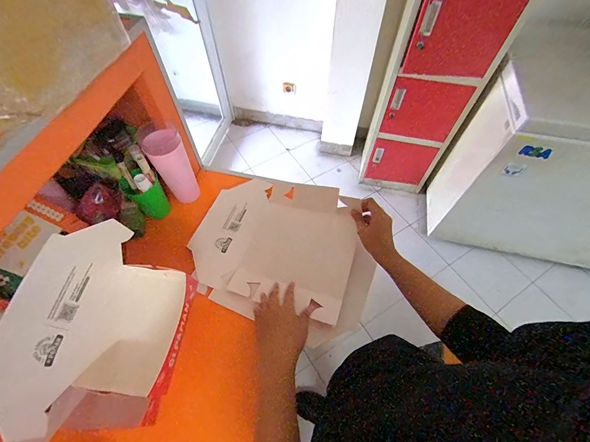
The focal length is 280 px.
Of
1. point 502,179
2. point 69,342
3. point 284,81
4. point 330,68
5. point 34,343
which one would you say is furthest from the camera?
point 284,81

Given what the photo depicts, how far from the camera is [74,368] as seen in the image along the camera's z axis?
395 mm

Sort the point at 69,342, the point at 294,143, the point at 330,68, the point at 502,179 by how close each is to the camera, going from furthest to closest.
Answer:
the point at 294,143 → the point at 330,68 → the point at 502,179 → the point at 69,342

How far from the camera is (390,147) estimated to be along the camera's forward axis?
154.1 centimetres

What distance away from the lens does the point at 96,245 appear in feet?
1.41

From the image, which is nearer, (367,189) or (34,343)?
(34,343)

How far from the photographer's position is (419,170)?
62.47 inches

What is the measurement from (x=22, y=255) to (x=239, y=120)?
1644 mm

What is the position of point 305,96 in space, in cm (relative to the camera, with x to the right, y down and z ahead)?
(6.6, -79.3, 178.8)

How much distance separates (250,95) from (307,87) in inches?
18.05

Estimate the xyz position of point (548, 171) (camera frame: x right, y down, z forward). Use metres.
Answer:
(0.984, -0.191, 1.088)

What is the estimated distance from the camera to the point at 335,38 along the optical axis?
136.7 centimetres

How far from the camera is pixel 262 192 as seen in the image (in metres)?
0.69

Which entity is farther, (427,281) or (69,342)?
(427,281)

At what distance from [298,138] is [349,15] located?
2.821 ft

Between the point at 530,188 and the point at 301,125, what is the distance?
4.410 ft

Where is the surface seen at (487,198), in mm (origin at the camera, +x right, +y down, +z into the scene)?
(962, -111, 1396)

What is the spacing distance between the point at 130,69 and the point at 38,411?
49.8cm

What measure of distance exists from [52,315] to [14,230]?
0.29m

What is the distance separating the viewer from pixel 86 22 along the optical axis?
0.35 m

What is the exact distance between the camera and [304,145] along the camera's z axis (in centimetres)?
204.1

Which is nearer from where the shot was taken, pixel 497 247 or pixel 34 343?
pixel 34 343

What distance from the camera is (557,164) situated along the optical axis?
104.5cm
